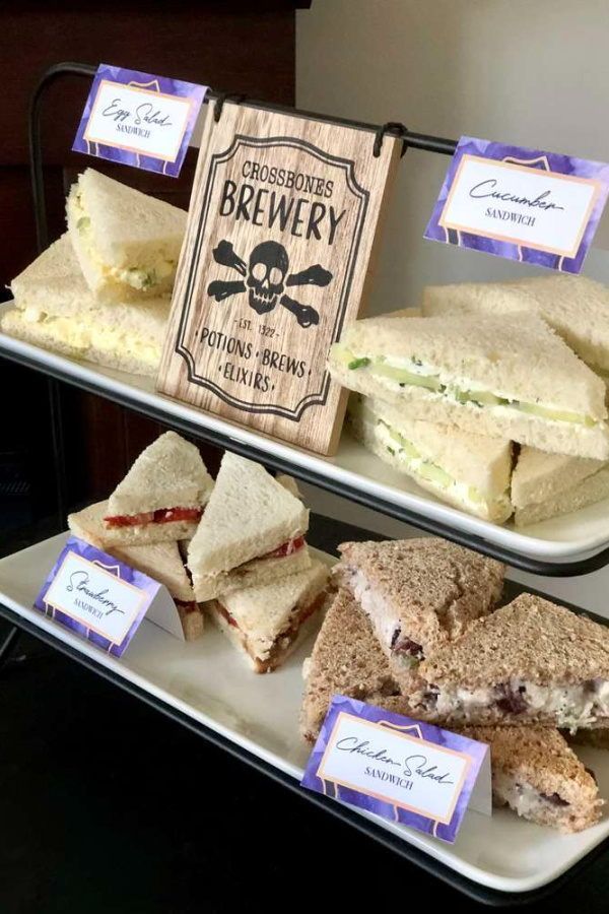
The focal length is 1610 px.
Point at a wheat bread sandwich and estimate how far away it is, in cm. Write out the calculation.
Location: (418, 592)
Opposite edges: (341, 584), (497, 598)
Size in the image = sqrt((497 - 341)**2 + (598 - 584)**2) = 157 px
Actual size ~ 9.2 cm
Distance from the camera = focal length * actual size / size in the image = 1610 * 9.2 / 157 = 94.3 cm
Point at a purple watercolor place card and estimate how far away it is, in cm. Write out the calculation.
Location: (399, 768)
Opposite edges: (318, 739), (490, 798)
Size in the image = sqrt((490 - 318)**2 + (798 - 739)**2) = 182 px
Actual size ~ 9.4 cm
Distance from the camera = focal length * actual size / size in the image = 1610 * 9.4 / 182 = 83.2 cm
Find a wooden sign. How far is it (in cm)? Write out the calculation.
Location: (273, 270)
Opposite edges: (246, 422), (300, 118)
Size in the image = sqrt((300 - 246)**2 + (422 - 118)**2) = 309 px
Actual size ~ 16.3 cm
Distance from the camera = focal length * actual size / size in the image = 1610 * 16.3 / 309 = 84.9 cm
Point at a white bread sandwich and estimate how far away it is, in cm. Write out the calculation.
Location: (438, 457)
Opposite edges: (349, 408), (512, 508)
Size in the image = sqrt((512 - 349)**2 + (508 - 408)**2) = 191 px
Actual size ~ 9.3 cm
Distance from the camera = focal length * actual size / size in the image = 1610 * 9.3 / 191 = 78.4 cm
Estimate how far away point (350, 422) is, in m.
0.856
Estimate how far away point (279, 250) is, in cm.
84.4
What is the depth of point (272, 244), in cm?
84.6
